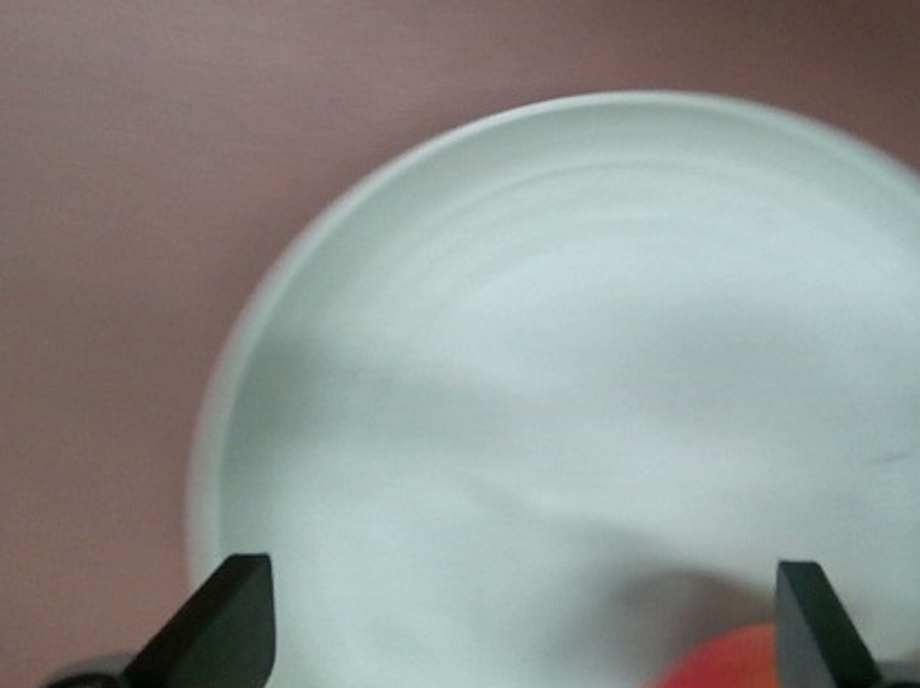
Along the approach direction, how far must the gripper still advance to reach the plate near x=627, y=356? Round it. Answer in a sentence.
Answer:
Only counting the approach direction, the plate near x=627, y=356 is forward of the fingertip plane by 3 inches.
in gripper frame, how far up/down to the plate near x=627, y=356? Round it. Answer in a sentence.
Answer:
The gripper's vertical error to the plate near x=627, y=356, expressed in its own frame, is 1 inch up.
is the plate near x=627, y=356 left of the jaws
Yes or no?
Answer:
no
